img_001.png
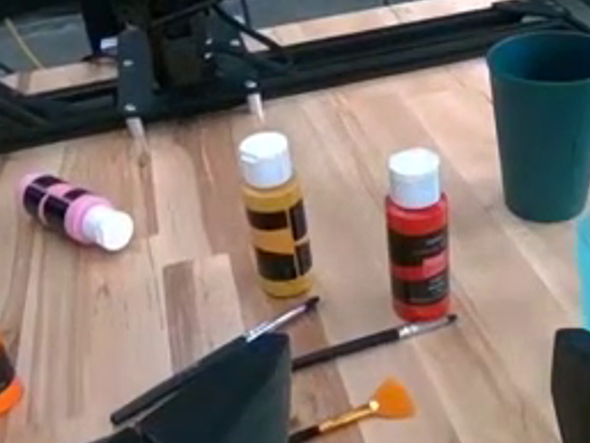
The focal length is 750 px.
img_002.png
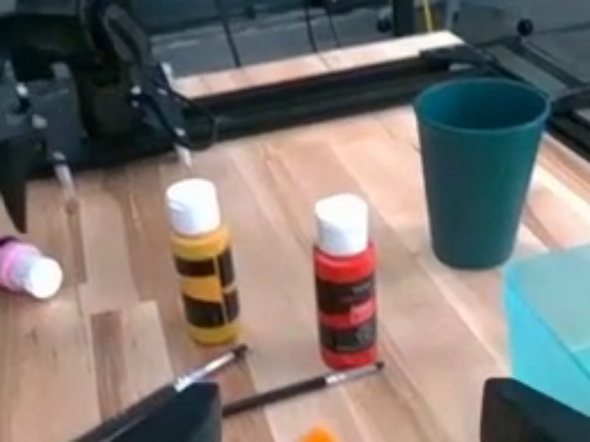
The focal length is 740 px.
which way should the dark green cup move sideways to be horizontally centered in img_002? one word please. left
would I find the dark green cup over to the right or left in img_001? right
